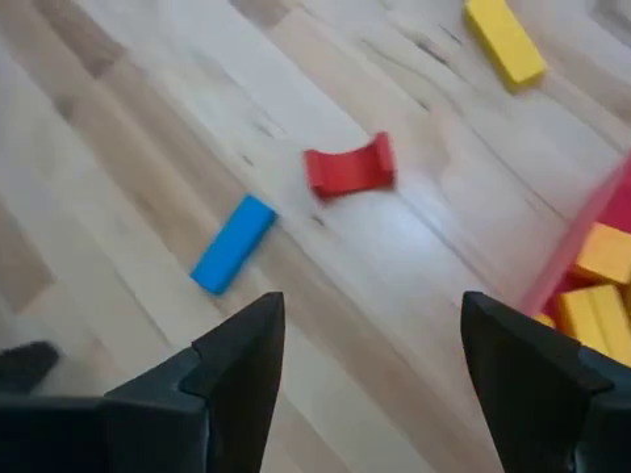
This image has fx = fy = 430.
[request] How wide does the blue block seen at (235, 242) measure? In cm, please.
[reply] 2.8 centimetres
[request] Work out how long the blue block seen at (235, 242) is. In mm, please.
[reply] 74 millimetres
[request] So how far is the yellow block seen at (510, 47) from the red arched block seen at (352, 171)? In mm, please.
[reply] 144 millimetres
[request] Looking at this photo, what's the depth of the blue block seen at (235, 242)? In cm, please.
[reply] 31.3 centimetres
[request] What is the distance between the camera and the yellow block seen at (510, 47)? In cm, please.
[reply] 30.5 centimetres
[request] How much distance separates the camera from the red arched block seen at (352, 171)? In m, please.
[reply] 0.315 metres
